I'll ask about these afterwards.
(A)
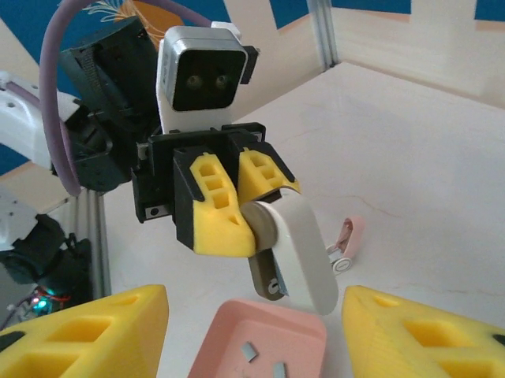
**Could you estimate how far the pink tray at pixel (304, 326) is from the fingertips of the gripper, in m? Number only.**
0.280

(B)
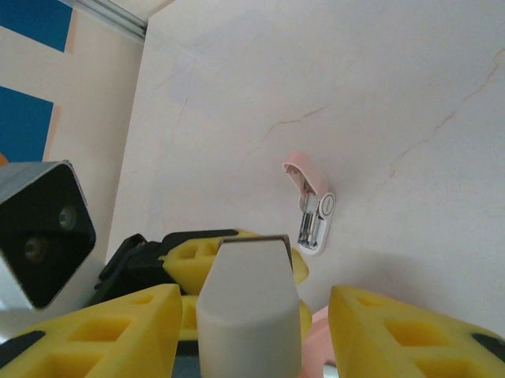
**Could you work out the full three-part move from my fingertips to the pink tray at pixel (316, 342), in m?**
right 0.059, down 0.189, forward 0.127

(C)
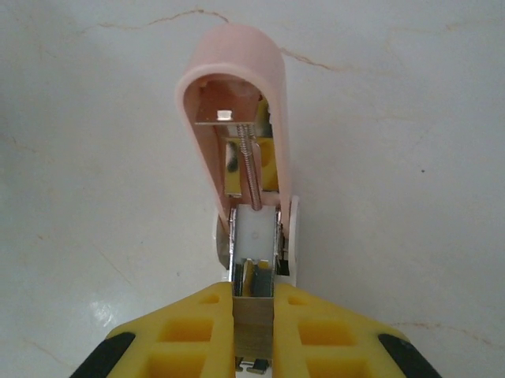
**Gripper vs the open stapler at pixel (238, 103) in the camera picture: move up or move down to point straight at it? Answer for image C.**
up

